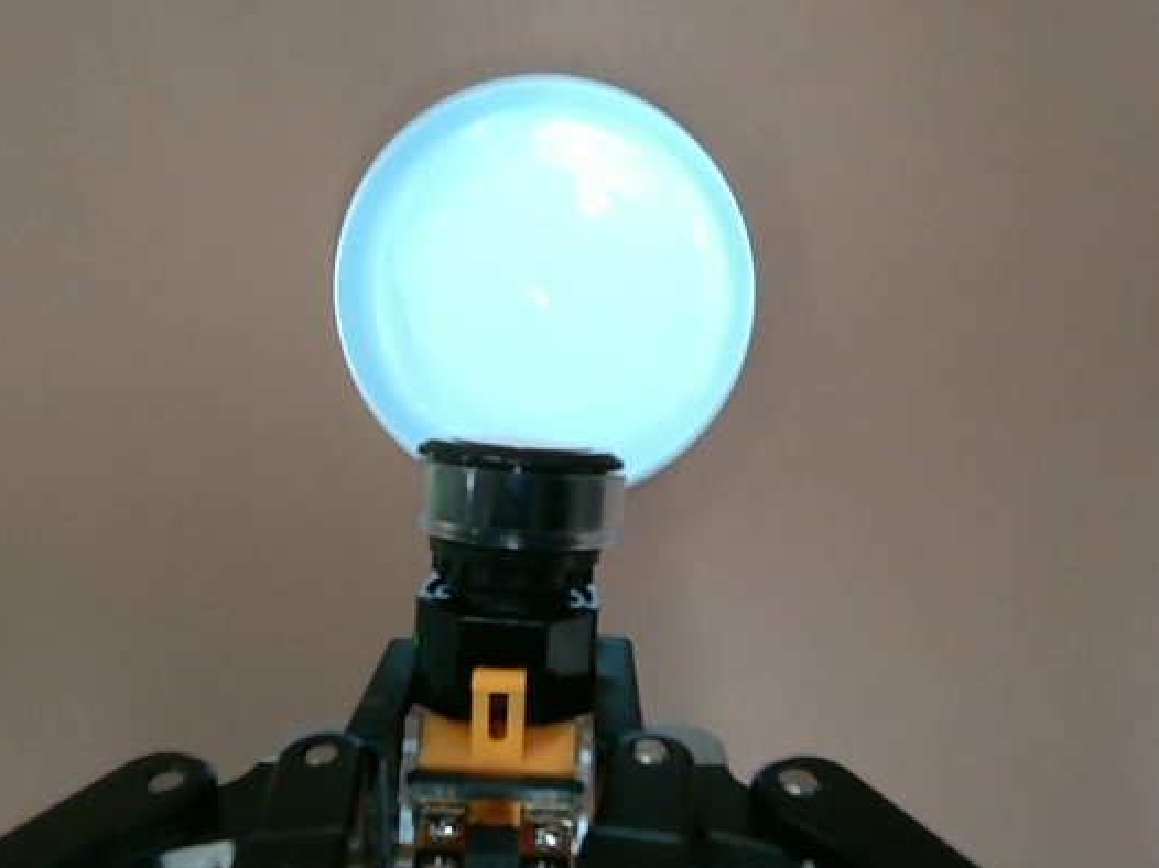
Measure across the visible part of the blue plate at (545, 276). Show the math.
True size ≈ 18.3 cm
Edges: (340, 245), (751, 298)
Size in the image = √((751 - 340)² + (298 - 245)²) = 414 px
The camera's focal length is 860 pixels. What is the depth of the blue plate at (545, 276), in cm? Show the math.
Distance from the camera = focal length × true size / size in the image = 860 × 18.3 / 414 = 38.0 cm
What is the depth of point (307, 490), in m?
0.404
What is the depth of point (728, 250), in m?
0.381
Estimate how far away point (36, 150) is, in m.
0.387
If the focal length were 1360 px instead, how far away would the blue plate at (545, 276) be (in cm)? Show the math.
Distance from the camera = focal length × true size / size in the image = 1360 × 18.3 / 414 = 60.1 cm
